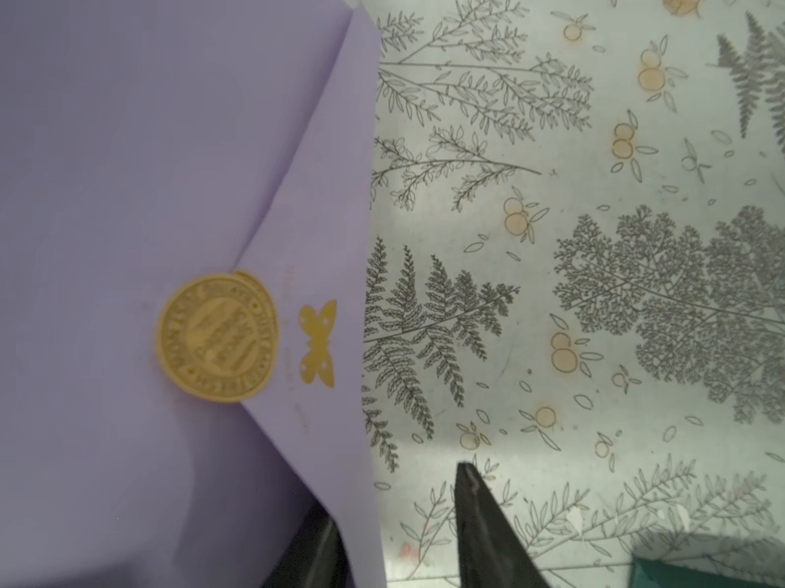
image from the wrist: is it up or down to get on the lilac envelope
Looks like up.
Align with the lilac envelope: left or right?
Looks like left.
